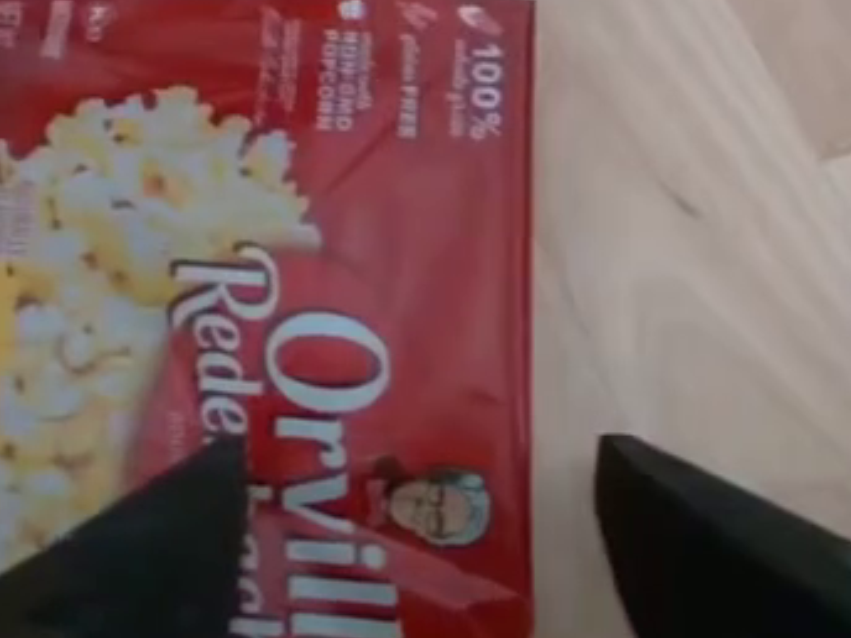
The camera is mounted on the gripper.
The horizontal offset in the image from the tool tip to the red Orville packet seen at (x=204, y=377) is 29 millimetres to the left.
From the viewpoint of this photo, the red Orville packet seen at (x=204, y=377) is 110 millimetres away.
